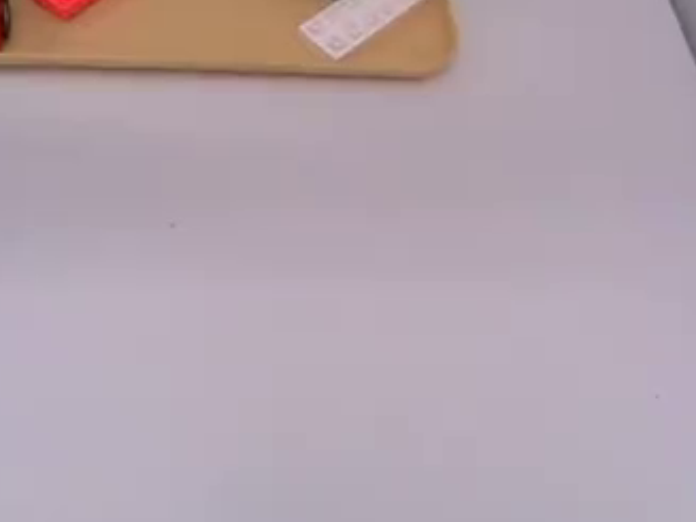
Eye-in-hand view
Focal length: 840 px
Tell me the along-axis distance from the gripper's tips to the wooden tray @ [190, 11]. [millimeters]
418

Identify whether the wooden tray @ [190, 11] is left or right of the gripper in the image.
left

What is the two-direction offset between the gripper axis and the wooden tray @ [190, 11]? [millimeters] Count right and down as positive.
[-73, 60]

